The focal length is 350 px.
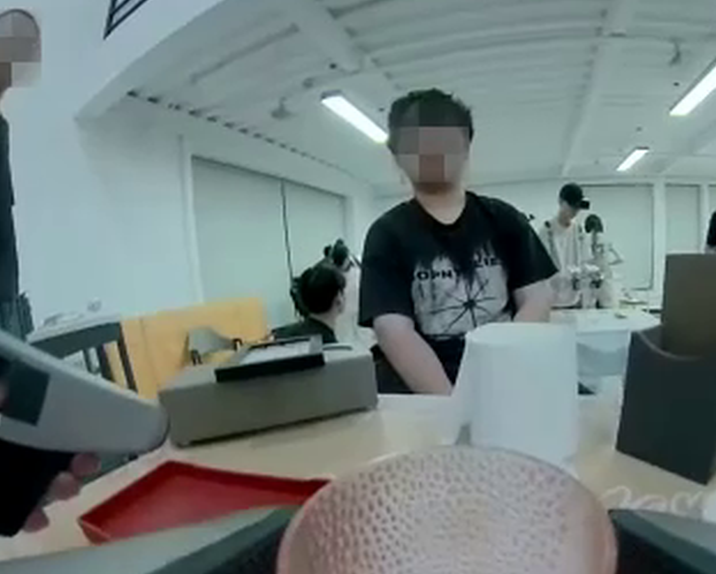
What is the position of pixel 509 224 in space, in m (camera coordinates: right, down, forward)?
(0.374, -0.166, 0.817)

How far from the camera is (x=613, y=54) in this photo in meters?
2.142

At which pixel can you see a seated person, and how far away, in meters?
[447,277], 0.793 meters

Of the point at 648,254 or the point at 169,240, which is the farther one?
the point at 648,254

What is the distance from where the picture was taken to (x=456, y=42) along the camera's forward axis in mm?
2454

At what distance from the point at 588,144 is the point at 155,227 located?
5.392 m

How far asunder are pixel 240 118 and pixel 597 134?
444.9 centimetres

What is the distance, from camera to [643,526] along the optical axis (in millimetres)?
56

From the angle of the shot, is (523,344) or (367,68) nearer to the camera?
(523,344)

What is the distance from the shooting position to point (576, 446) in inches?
8.74

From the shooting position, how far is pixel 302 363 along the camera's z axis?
353 millimetres

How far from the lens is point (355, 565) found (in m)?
0.094

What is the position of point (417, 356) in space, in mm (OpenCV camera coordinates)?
(121, 143, 705)

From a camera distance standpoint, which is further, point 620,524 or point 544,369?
point 544,369

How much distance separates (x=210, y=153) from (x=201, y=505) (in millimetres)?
3963

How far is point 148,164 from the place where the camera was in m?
3.031

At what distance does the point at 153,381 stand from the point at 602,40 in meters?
4.435

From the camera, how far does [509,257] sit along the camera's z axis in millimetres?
802
